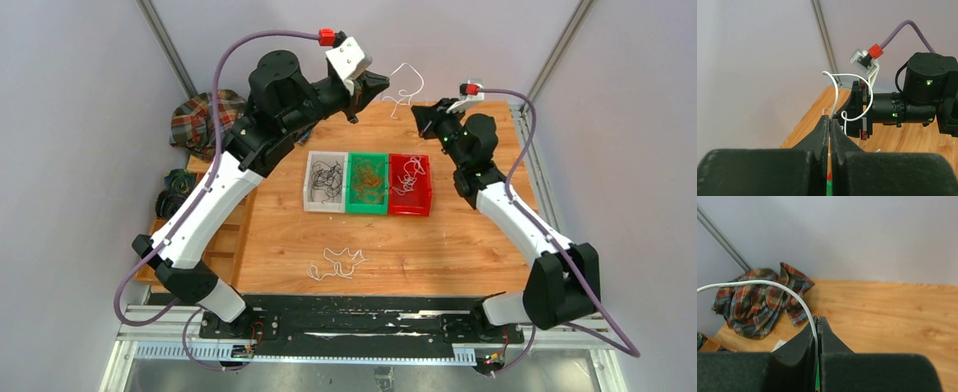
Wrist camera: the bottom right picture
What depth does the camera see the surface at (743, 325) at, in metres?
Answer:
I'd say 0.659m.
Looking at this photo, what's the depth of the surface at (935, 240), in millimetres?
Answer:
Looks like 420mm.
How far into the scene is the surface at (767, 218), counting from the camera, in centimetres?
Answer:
Close to 59.1cm.
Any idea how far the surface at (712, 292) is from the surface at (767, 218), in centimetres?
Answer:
Looks like 41.0cm.
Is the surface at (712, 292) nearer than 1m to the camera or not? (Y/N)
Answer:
Y
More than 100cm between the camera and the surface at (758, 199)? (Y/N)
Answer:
N
